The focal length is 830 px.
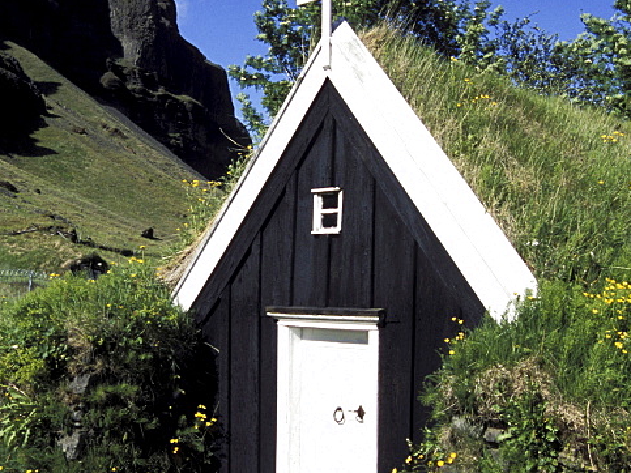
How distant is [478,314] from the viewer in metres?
7.45

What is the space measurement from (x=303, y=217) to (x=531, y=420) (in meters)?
3.32

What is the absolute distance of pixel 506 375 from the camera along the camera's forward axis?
6.72m

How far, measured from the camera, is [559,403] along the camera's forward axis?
6478 millimetres

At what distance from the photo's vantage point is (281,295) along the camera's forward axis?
896cm

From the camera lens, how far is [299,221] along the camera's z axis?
29.3 feet

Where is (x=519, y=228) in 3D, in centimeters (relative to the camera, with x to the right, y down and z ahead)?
(191, -9, 813)

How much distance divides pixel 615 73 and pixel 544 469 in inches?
620

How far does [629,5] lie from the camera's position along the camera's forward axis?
20492 mm

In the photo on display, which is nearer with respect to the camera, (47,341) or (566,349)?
(566,349)

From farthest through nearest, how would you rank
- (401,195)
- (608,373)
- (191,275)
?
(191,275) > (401,195) > (608,373)

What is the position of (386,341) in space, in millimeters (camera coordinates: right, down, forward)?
(645, 975, 8030)

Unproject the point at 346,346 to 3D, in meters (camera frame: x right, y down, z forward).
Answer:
(0.30, 1.09, 8.53)

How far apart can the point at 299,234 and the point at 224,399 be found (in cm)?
208

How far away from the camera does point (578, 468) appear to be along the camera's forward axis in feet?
20.7

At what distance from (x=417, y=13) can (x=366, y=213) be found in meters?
19.2

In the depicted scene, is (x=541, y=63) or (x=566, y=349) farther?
(x=541, y=63)

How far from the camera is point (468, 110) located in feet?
33.1

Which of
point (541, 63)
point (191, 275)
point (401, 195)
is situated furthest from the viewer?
point (541, 63)

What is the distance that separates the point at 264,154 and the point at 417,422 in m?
3.32

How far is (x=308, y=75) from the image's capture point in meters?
9.00

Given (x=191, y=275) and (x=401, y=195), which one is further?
(x=191, y=275)

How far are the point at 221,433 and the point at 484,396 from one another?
363cm
